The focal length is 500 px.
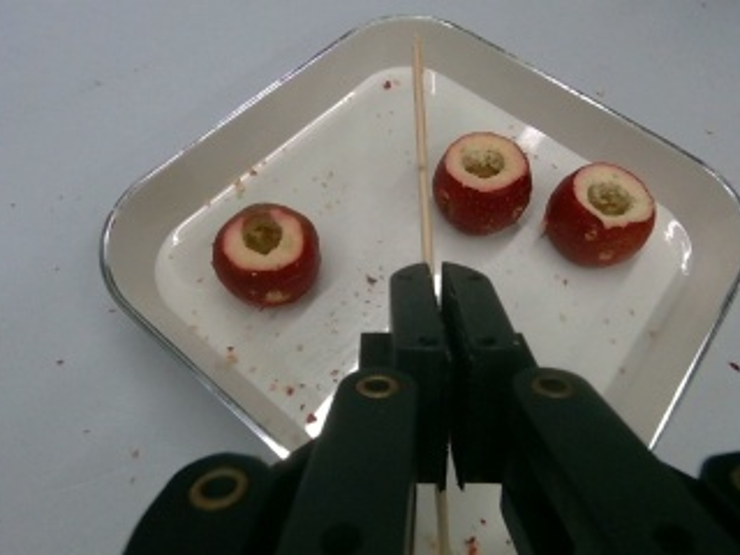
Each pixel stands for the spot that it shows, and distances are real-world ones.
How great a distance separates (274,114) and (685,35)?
7.49 inches

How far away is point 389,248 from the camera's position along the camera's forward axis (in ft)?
0.513

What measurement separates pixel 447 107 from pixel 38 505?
0.174 meters

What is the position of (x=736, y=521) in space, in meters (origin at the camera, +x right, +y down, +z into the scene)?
(0.038, 0.025, 0.051)

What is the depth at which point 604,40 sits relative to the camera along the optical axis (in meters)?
0.217

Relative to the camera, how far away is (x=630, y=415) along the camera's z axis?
0.438ft

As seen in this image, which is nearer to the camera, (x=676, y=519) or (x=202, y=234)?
(x=676, y=519)

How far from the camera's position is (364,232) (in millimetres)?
159

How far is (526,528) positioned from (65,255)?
0.490 feet

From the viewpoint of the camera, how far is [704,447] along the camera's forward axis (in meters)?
0.133

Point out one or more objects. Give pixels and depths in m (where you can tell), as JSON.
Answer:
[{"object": "tray", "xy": [357, 174], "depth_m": 0.170}, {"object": "thin wooden skewer", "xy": [422, 149]}]

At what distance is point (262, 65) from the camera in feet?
0.651

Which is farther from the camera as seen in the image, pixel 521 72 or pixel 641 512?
pixel 521 72

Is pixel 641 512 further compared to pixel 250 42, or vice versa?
pixel 250 42

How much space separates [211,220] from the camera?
0.524ft

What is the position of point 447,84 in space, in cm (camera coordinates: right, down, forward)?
(3.0, -7.5, 19.4)

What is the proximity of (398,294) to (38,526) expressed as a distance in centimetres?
10.4

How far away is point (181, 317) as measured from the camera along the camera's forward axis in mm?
143
